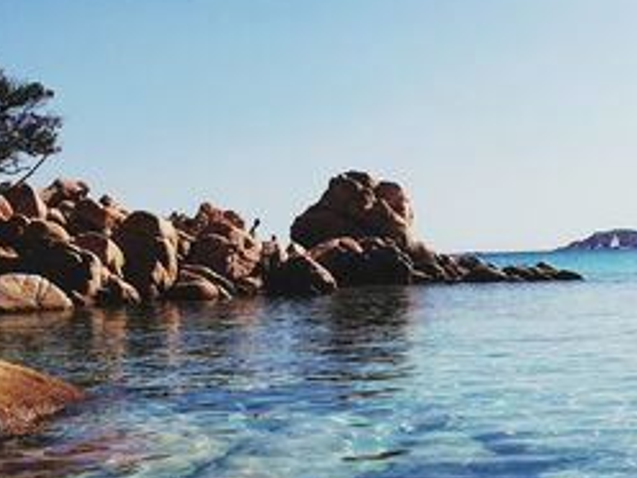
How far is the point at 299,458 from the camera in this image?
12.1 m

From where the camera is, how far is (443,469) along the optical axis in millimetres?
11452

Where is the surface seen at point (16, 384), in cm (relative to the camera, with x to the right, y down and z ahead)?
(-427, 205, 1509)

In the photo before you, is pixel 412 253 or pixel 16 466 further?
pixel 412 253

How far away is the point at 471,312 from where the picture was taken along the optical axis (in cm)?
3927

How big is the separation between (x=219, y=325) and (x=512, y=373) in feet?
49.9

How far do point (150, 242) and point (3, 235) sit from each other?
6.58m

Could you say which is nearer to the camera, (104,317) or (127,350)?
(127,350)

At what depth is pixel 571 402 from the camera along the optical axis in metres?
16.2

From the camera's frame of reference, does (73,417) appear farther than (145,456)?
Yes

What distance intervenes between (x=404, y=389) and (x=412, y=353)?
248 inches

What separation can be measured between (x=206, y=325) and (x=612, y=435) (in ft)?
71.5

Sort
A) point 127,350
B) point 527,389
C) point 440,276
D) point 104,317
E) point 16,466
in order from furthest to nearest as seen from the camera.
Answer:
point 440,276 → point 104,317 → point 127,350 → point 527,389 → point 16,466

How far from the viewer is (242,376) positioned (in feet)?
65.7

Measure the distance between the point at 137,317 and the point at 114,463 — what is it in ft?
85.0

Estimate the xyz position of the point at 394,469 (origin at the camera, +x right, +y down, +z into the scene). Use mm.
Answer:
(809, 2460, 11443)

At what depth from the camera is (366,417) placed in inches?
590

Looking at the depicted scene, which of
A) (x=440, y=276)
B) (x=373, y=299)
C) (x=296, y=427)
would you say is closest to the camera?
(x=296, y=427)

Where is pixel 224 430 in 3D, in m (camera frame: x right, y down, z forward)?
(-1.23, 2.51, 13.99)

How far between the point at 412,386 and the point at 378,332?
1174cm

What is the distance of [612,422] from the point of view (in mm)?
14257

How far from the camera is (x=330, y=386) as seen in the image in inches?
727

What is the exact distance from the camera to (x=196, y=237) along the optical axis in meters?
58.5
